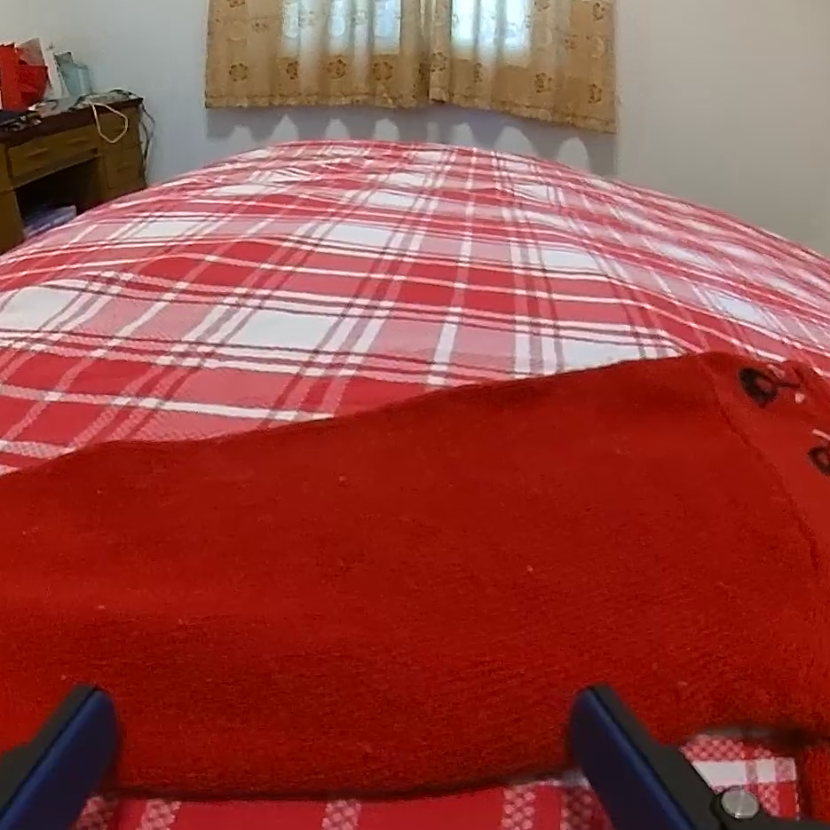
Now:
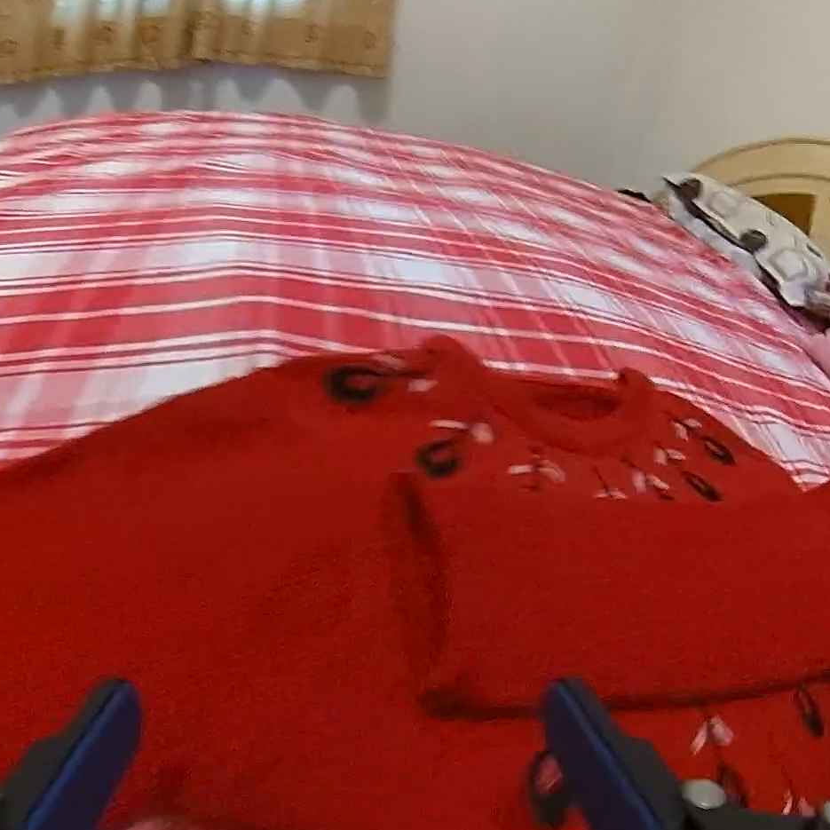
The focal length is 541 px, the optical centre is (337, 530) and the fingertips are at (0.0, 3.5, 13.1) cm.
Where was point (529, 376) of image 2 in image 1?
out of view
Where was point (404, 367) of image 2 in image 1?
[785, 379]
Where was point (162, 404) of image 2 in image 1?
[611, 365]
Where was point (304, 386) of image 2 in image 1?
[727, 377]
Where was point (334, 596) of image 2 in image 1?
[795, 559]
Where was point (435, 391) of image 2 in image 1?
[806, 404]
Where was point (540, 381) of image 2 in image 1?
out of view
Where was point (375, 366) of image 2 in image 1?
[769, 373]
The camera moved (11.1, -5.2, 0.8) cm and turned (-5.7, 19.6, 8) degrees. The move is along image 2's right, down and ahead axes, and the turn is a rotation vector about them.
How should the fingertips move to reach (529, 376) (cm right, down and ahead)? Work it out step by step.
In image 1: out of view, so can't triangulate
Depth: about 28.8 cm
Right of the camera: about 11.0 cm
Down from the camera: about -8.8 cm
From the fingertips = (right, down, depth) - fingertips = (11.0, -8.8, 28.8) - (0.0, 3.5, 13.1) = (11.0, -12.3, 15.7) cm
If I closed now, would that point be between the fingertips? no
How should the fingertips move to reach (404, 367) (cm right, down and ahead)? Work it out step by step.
In image 1: (785, 379)
Lens distortion: too large to triangulate
Depth: about 26.1 cm
Right of the camera: about 3.3 cm
Down from the camera: about -8.2 cm
From the fingertips = (right, down, depth) - fingertips = (3.3, -8.2, 26.1) - (0.0, 3.5, 13.1) = (3.3, -11.7, 13.0) cm
If I closed now, would that point be between the fingertips? no
